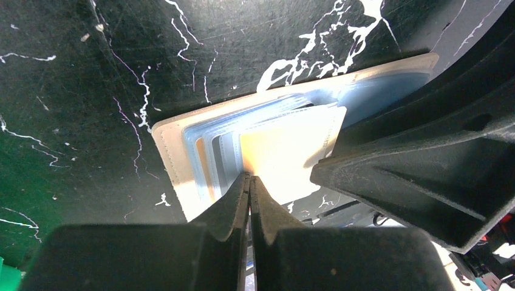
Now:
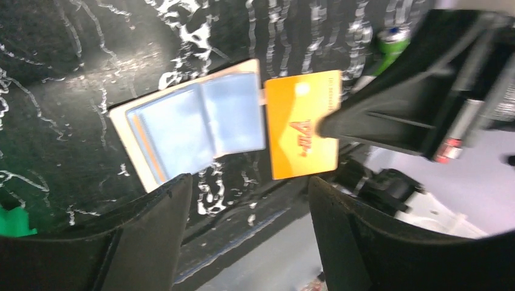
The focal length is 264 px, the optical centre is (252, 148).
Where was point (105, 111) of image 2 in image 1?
[144, 123]
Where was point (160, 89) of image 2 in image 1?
[256, 91]
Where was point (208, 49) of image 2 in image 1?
[374, 19]
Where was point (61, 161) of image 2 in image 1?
[59, 194]
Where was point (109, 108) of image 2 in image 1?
[153, 120]
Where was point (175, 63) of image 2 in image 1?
[304, 42]
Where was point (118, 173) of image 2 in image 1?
[155, 204]
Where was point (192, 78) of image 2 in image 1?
[321, 76]
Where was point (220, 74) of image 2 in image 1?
[372, 73]
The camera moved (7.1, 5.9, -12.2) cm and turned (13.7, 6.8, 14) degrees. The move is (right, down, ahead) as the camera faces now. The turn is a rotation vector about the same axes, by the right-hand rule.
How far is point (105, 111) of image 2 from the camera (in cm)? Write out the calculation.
In image 1: (144, 123)
Lens distortion: small
Without the rotation = (144, 123) rotated by (-13.7, -6.8, -14) degrees = (108, 220)
Disparity in y = 220 − 111 = 109 px
Pixels from centre = 220 − 148 = 72 px
Depth = (focal length × move down − pixels from centre × move ahead) / disparity = (264 × 5.9 − 72 × (-12.2)) / 109 = (1557.6 − (-878.4)) / 109 = 2436 / 109 = 22.3 cm
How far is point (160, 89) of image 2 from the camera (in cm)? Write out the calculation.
In image 1: (256, 91)
Lens distortion: small
Without the rotation = (256, 91) rotated by (-13.7, -6.8, -14) degrees = (219, 159)
Disparity in y = 159 − 89 = 70 px
Pixels from centre = 159 − 148 = 11 px
Depth = (focal length × move down − pixels from centre × move ahead) / disparity = (264 × 5.9 − 11 × (-12.2)) / 70 = (1557.6 − (-134.2)) / 70 = 1691.8 / 70 = 24.2 cm
